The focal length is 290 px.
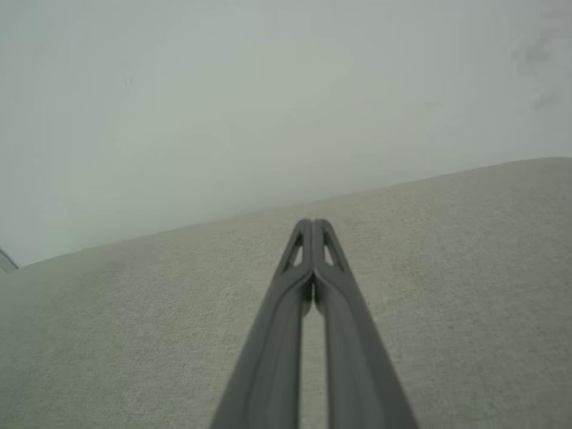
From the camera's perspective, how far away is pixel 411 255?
282 millimetres

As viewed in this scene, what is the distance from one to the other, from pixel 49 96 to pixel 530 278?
2.804 feet

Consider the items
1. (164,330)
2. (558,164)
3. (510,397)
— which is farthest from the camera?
(558,164)

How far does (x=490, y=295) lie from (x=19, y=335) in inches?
20.65

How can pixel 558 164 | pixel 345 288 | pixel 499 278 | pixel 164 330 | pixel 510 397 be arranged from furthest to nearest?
pixel 558 164 > pixel 164 330 > pixel 499 278 > pixel 510 397 > pixel 345 288

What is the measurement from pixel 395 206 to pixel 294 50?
336 mm

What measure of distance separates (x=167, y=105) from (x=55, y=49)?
0.23 metres

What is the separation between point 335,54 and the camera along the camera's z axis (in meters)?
0.50

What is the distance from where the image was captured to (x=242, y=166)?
0.64 metres

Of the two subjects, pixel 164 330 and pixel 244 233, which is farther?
pixel 244 233

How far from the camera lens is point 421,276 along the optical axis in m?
0.26

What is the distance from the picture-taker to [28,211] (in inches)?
31.59

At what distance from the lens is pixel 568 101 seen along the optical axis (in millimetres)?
480

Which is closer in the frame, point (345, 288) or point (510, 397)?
point (345, 288)

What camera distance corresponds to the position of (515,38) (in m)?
0.45

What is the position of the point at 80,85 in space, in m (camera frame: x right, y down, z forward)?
(-0.413, -0.259, 0.600)

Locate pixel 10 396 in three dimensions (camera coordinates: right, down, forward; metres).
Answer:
(-0.268, 0.177, 0.286)

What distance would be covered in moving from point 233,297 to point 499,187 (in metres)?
0.34

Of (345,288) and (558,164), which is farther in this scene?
(558,164)

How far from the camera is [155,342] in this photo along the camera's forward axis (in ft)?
0.94

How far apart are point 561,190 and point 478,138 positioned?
278 millimetres

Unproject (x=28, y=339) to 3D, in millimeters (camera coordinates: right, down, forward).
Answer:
(-309, 150, 360)

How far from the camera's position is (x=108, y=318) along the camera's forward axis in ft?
1.13
